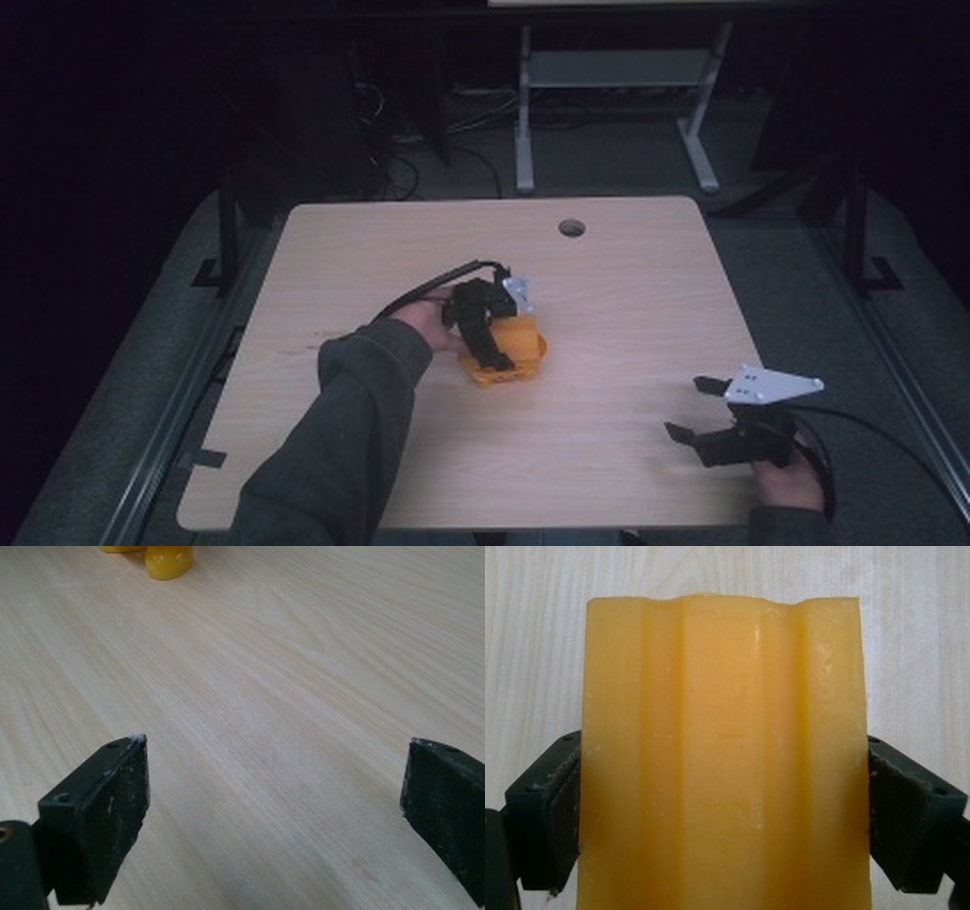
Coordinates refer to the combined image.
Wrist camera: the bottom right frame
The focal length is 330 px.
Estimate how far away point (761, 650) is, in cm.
7.5
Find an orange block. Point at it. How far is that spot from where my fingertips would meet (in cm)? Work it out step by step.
Where the fingertips would meet: at (714, 749), depth ≈ 11.4 cm
Orange block: at (722, 757), depth ≈ 7.3 cm
Forward = object depth - fingertip depth = 7.3 - 11.4 = -4.1 cm
Right of the fingertips ≈ -0.2 cm
Down from the fingertips ≈ -0.1 cm
Distance = sqrt(forward^2 + right^2 + down^2) = sqrt((-4.1)^2 + (-0.2)^2 + (-0.1)^2) = 4.1 cm
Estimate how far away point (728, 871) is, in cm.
7.2
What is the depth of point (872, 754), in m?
0.08
